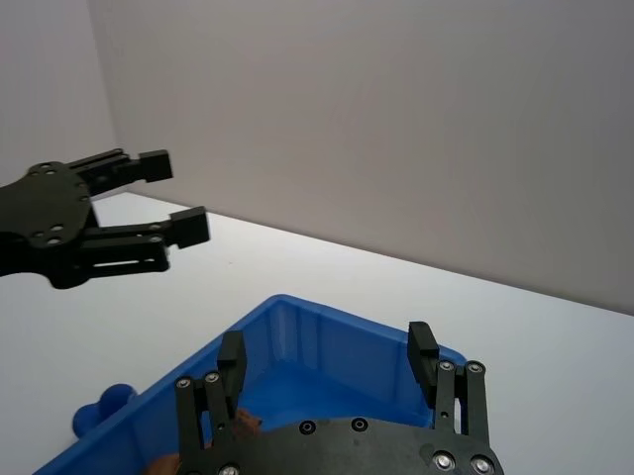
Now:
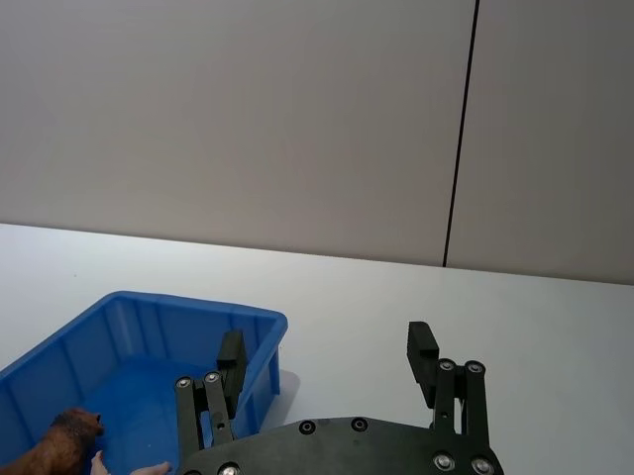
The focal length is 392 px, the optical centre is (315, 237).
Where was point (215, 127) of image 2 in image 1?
[380, 129]
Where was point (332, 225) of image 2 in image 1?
[496, 247]
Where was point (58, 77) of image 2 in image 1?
[236, 73]
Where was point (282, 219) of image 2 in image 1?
[438, 233]
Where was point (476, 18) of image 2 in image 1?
out of view
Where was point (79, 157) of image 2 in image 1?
[242, 149]
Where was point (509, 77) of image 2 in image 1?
out of view
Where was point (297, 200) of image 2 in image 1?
[459, 215]
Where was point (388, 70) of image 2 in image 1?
[609, 73]
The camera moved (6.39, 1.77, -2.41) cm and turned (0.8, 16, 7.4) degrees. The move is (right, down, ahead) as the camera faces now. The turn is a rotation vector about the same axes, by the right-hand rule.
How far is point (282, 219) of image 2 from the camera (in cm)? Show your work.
Same point in image 1: (438, 233)
Lens distortion: small
With the camera's turn undone = (438, 233) rotated by (-0.8, -16, -7.4) degrees = (324, 230)
Disparity in x = 324 - 282 = 42 px
Pixels from centre = 324 - 315 = 9 px
Depth = (focal length × move right - pixels from centre × move ahead) / disparity = (392 × 6.39 - 9 × (-2.41)) / 42 = (2504.88 - (-21.69)) / 42 = 2526.57 / 42 = 60.2 cm
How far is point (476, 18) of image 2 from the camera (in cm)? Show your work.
Same point in image 1: out of view, so can't triangulate
Depth by eye ≈ 43.4 cm
